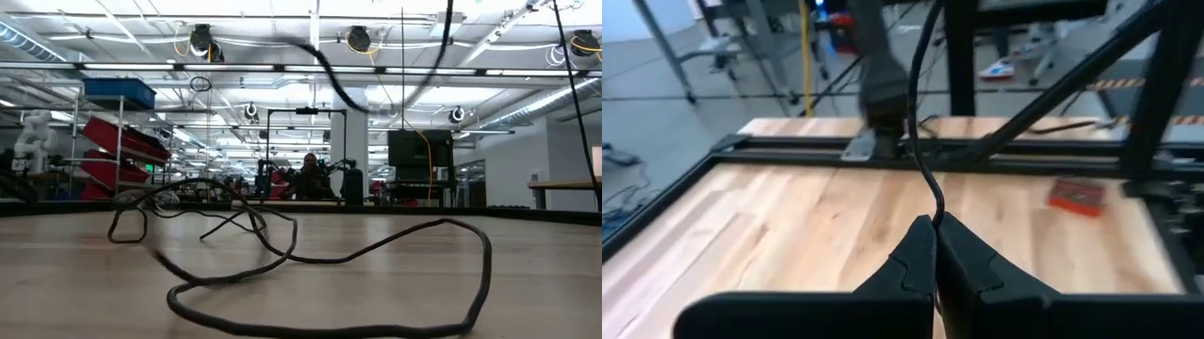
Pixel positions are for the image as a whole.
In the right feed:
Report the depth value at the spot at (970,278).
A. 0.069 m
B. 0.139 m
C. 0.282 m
A
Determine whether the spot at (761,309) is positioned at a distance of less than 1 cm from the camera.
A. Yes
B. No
B
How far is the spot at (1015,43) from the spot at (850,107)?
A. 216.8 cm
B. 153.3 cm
B
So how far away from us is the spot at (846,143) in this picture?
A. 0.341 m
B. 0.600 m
B
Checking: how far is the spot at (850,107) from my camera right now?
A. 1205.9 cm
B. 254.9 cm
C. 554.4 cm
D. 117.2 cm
B
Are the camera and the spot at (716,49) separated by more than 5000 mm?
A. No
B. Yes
A
